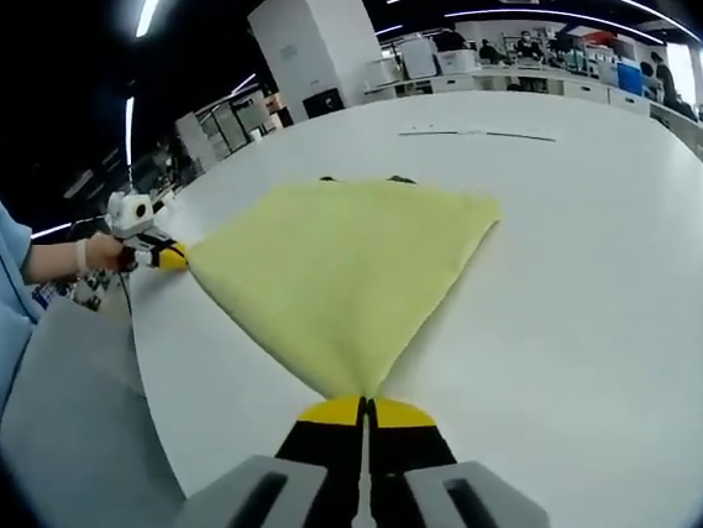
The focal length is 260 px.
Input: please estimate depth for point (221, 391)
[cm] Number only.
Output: 15.0
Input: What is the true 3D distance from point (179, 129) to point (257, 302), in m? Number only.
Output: 6.269
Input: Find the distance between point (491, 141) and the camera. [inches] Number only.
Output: 12.3
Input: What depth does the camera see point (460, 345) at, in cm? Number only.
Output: 12.2
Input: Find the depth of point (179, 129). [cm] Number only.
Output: 425.8
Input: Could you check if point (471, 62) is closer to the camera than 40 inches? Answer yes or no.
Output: no
